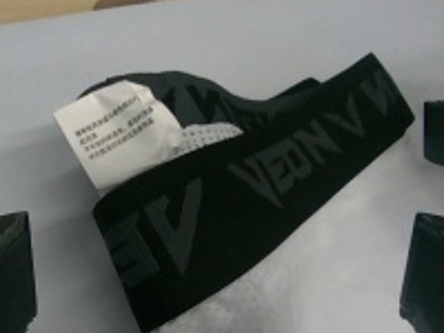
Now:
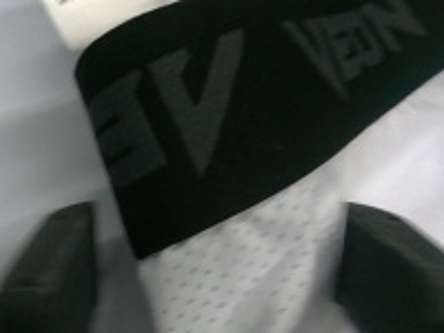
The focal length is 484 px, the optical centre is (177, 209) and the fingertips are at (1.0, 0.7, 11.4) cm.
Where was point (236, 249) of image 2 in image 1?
[210, 320]
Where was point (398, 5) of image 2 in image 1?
[319, 130]
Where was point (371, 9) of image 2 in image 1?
[301, 134]
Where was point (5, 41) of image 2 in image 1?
[30, 166]
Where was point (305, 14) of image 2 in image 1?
[245, 155]
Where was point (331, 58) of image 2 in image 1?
[268, 181]
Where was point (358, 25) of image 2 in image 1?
[291, 148]
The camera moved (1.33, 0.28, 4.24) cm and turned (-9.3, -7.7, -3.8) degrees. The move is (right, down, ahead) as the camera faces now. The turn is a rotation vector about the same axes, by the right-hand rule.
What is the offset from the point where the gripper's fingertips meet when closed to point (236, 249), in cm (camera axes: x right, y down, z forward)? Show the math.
In image 1: (210, 320)
Lens distortion: small
With the camera's turn undone = (210, 320) rotated by (9.3, 7.7, 3.8) degrees = (270, 245)
Shift in x = 270 − 236 = 34 px
Pixels from centre = 270 − 177 = 93 px
Depth = (focal length × move right − pixels from centre × move ahead) ÷ shift = (484 × 1.33 − 93 × 4.24) ÷ 34 = (643.72 − 394.32) ÷ 34 = 249.4 ÷ 34 = 7.3 cm
Right of the camera = (x − centre x) × depth ÷ focal length = (236 − 177) × 7.3 ÷ 484 = 0.9 cm
Down from the camera = (y − centre y) × depth ÷ focal length = (249 − 209) × 7.3 ÷ 484 = 0.6 cm
From the fingertips = (right, down, depth) − fingertips = (0.9, 0.6, 7.3) − (1.0, 0.7, 11.4) = (-0.1, -0.1, -4.1) cm
Between the fingers? maybe
